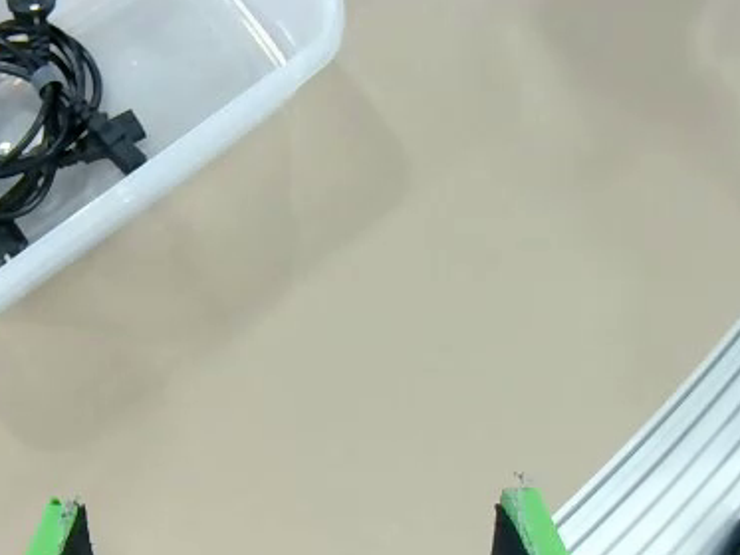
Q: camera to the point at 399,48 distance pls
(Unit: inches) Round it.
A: approximately 21 inches
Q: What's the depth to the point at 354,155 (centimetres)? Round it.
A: approximately 51 centimetres
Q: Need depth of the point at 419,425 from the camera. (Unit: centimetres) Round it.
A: approximately 49 centimetres
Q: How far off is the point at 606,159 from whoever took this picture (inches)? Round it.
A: approximately 21 inches
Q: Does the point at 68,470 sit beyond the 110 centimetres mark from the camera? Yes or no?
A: no
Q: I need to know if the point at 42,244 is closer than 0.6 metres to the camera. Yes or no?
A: yes
